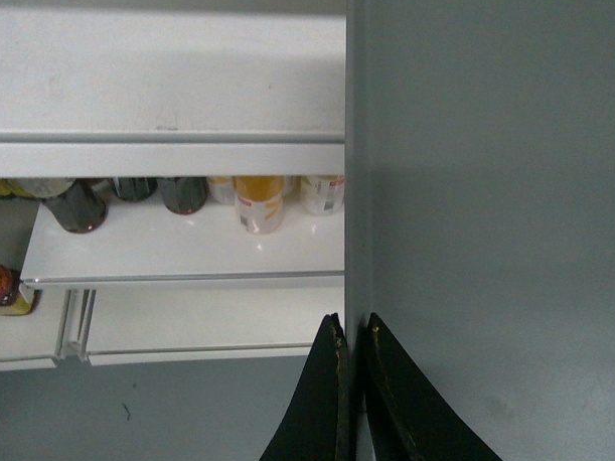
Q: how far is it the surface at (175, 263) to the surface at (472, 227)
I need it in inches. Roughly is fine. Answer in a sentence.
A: Taking depth into account, the surface at (175, 263) and the surface at (472, 227) are 20 in apart.
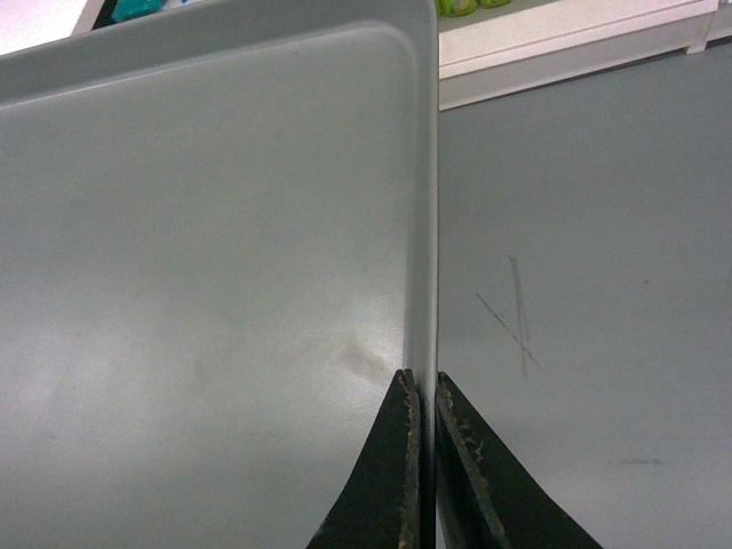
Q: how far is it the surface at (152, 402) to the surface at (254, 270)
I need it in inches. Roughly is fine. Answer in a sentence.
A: Taking depth into account, the surface at (152, 402) and the surface at (254, 270) are 2 in apart.
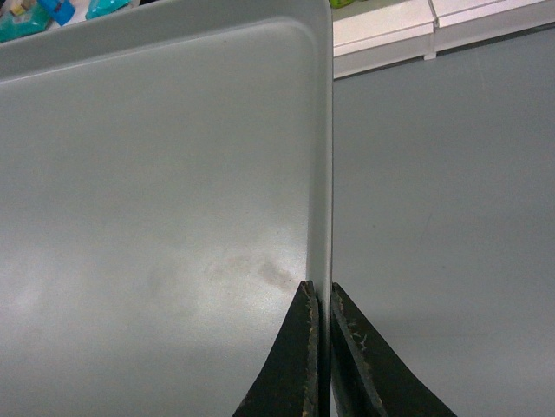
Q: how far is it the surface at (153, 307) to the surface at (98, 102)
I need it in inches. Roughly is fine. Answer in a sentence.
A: Taking depth into account, the surface at (153, 307) and the surface at (98, 102) are 4 in apart.
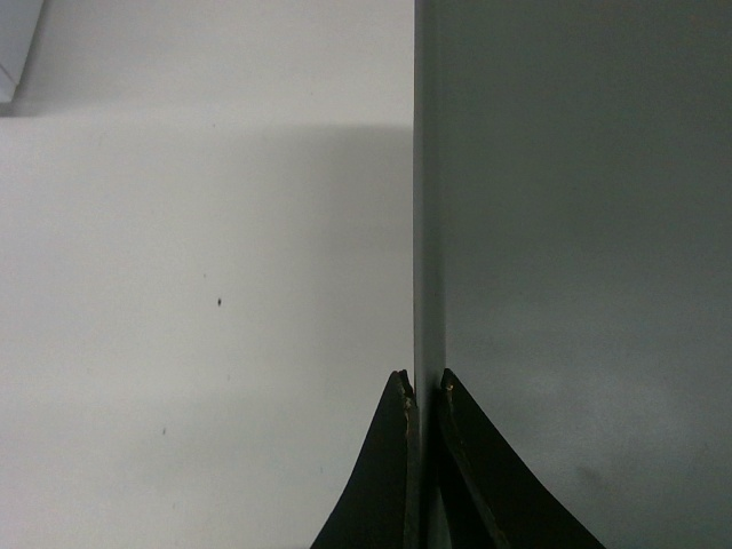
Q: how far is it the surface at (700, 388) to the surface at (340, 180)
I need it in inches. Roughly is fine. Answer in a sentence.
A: Taking depth into account, the surface at (700, 388) and the surface at (340, 180) are 8 in apart.
